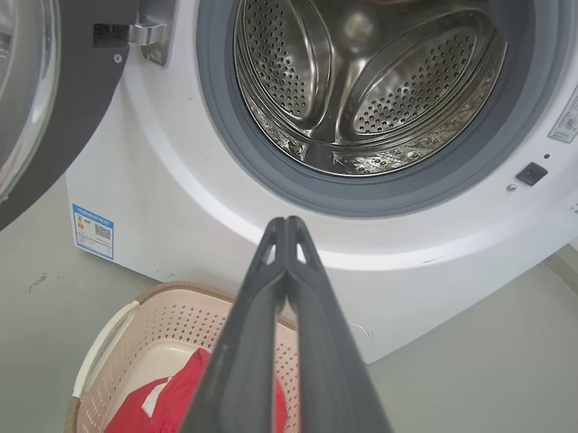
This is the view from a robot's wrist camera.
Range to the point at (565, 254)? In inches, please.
It's roughly 52.5 in from the lens.

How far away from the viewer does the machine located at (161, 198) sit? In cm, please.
About 40.7 cm.

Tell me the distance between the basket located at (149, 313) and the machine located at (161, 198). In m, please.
I get 0.166 m.

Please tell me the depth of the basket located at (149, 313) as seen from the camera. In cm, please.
42.6 cm, roughly.

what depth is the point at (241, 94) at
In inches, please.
Depth: 15.7 in.

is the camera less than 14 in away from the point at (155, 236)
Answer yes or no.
No.

